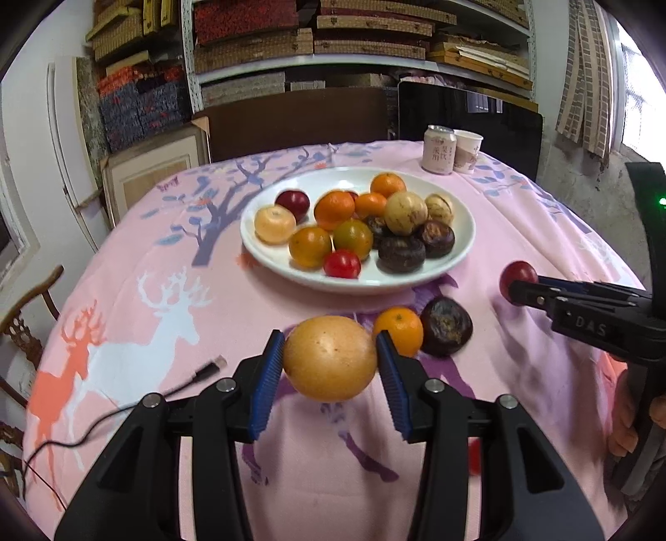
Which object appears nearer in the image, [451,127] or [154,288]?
[154,288]

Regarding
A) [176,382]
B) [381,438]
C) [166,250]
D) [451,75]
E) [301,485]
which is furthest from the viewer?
[451,75]

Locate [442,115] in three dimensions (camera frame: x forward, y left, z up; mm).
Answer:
(929, -524, 729)

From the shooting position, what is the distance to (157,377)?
15.8 cm

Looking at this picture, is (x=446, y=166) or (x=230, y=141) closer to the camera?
(x=446, y=166)

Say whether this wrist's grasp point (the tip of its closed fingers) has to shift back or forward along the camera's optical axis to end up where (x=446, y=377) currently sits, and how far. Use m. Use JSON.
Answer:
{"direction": "forward", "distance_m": 0.026}

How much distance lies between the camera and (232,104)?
896 mm

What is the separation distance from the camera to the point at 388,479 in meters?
0.110

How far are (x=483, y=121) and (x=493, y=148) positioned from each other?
16.5 cm

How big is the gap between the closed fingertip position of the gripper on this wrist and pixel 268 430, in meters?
0.074

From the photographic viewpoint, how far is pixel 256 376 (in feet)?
0.264

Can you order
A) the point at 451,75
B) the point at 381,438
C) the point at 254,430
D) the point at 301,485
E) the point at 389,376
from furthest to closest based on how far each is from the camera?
the point at 451,75, the point at 381,438, the point at 301,485, the point at 389,376, the point at 254,430

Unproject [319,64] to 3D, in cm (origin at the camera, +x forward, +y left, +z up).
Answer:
(91.5, 4.3, 99.6)

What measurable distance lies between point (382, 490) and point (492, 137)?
58.07 inches

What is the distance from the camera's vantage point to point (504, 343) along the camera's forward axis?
0.556 ft

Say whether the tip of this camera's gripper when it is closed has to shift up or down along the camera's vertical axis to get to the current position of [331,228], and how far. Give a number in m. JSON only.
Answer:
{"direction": "up", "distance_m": 0.083}

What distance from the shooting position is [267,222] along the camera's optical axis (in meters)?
0.249

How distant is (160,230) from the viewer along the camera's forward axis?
32.4 centimetres

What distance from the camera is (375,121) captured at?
1022mm

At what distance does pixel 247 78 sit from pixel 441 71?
948mm

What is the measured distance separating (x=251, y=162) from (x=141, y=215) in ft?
0.862

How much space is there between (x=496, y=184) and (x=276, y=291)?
18.13 inches

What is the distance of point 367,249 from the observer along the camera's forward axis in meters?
0.225

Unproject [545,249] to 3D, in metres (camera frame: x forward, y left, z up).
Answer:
(0.249, -0.288, 0.034)

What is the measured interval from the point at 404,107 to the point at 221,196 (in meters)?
0.948

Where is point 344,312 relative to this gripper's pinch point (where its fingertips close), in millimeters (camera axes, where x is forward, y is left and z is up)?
(77, -13, 3)

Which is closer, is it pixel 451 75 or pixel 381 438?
pixel 381 438
